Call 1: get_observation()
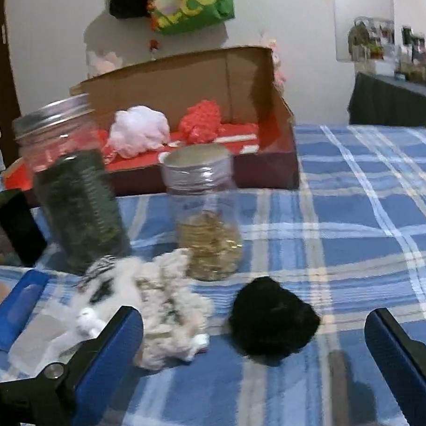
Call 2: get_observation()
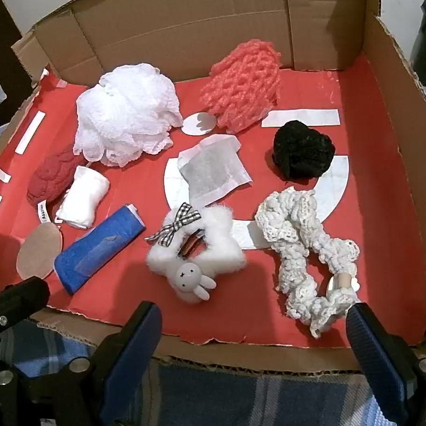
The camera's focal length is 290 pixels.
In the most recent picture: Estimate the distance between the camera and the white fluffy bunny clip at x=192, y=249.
17.4 cm
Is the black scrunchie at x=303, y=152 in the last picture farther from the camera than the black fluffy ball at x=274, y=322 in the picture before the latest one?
Yes
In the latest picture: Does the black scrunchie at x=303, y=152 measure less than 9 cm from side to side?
Yes
